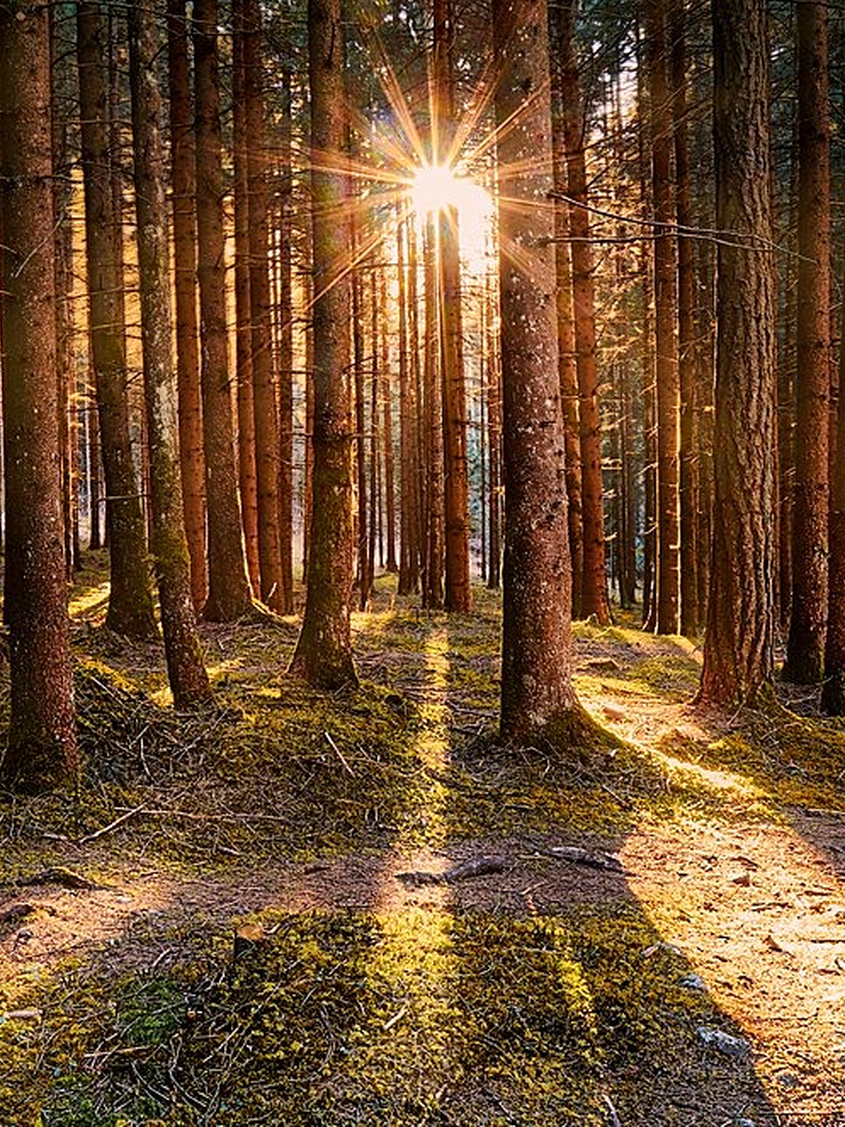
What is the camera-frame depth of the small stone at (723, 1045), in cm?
346.5
